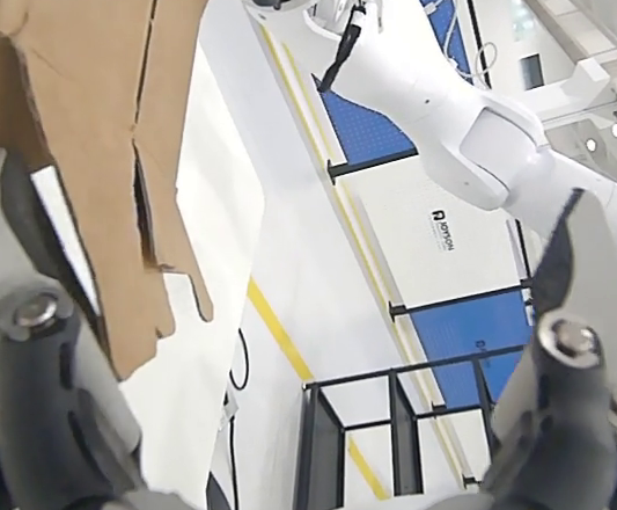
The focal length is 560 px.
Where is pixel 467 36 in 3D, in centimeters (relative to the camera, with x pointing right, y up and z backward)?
(93.2, 127.2, -310.0)

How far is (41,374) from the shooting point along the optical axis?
3.06 inches

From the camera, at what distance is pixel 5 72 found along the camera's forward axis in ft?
0.314

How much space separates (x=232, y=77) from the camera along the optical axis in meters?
2.484

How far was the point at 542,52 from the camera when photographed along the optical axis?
5.453 metres

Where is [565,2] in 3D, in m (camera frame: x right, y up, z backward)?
(2.836, 2.745, -5.700)

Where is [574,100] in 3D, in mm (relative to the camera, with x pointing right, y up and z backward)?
(2605, 1493, -5202)

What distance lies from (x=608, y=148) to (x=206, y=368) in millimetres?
5878

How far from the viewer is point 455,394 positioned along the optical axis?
4005 mm

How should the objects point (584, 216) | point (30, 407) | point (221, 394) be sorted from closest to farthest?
point (30, 407) < point (584, 216) < point (221, 394)

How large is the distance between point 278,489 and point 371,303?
6.505 feet

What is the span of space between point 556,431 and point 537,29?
6.338m

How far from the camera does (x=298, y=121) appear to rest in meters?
3.332

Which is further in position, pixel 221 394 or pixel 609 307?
pixel 221 394

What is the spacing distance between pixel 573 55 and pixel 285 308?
4795 mm

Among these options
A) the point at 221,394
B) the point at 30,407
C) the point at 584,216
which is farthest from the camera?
the point at 221,394

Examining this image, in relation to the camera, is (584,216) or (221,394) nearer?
(584,216)

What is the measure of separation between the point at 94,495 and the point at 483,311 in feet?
14.295

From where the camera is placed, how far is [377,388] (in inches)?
119.94

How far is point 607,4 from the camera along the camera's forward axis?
5.452m

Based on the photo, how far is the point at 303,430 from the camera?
232.4 cm

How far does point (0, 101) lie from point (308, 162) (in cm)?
325.7
